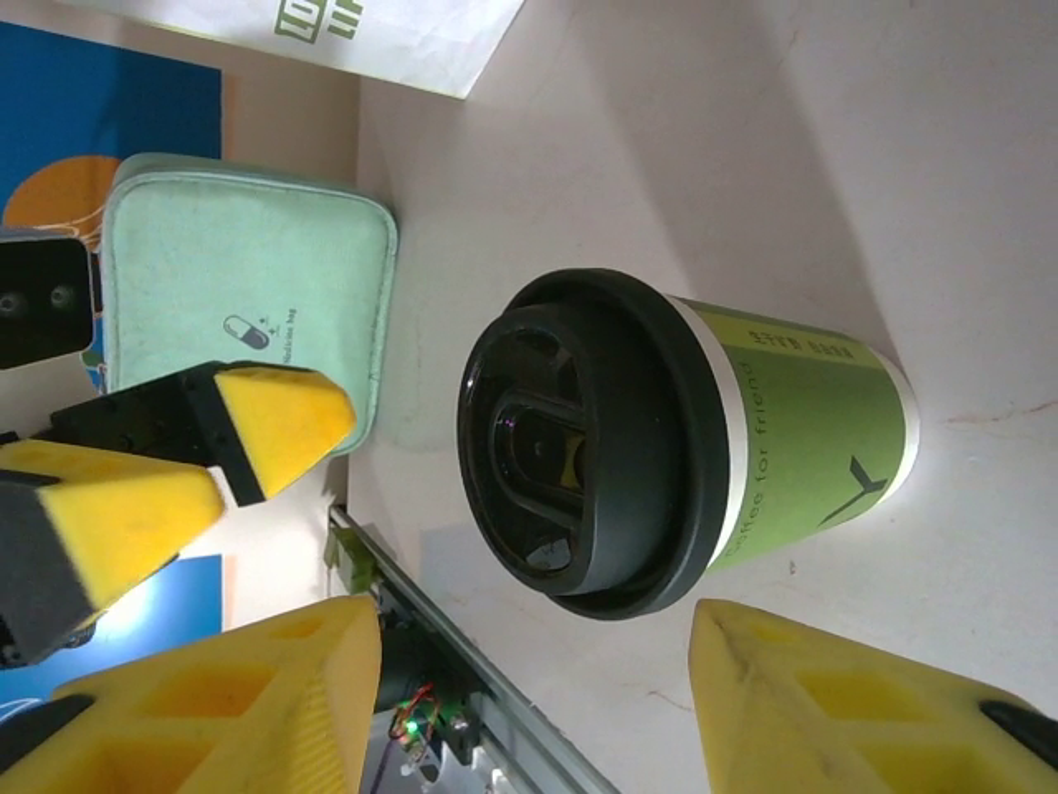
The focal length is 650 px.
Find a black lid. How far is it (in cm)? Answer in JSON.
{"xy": [592, 437], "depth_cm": 13.3}
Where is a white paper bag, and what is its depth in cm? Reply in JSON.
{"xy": [432, 45], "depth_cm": 41.6}
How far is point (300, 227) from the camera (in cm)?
53.4
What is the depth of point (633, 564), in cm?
14.3
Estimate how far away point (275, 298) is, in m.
0.549
